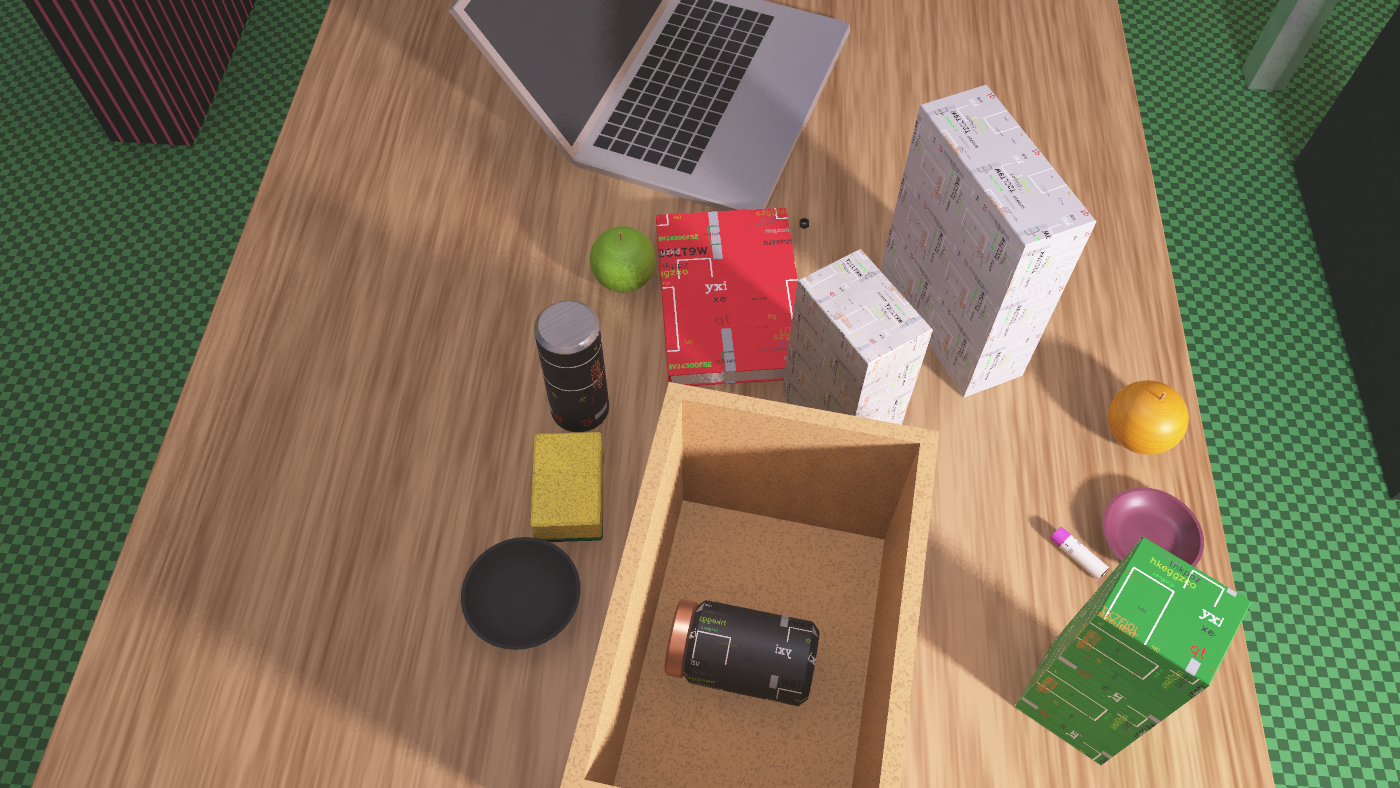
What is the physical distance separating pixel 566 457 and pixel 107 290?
155.3cm

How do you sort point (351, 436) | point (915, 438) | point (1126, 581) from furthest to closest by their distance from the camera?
point (351, 436)
point (915, 438)
point (1126, 581)

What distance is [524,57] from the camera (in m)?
1.087

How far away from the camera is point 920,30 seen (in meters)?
1.264

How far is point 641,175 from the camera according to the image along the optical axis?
112.5cm

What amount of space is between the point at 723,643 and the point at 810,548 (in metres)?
0.144

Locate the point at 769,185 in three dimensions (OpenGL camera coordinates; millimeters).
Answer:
(72, 215, -1119)

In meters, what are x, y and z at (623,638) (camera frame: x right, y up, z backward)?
(-0.051, -0.161, -0.717)

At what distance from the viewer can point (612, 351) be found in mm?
1023

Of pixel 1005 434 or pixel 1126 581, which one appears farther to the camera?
pixel 1005 434

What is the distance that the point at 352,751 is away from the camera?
2.715 feet

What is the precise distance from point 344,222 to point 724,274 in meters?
0.393

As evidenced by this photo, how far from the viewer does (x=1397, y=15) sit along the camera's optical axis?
1928 mm

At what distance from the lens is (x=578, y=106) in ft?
3.753

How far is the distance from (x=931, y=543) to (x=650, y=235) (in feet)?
1.369

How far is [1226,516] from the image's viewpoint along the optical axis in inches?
72.47

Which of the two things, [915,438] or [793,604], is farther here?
[793,604]
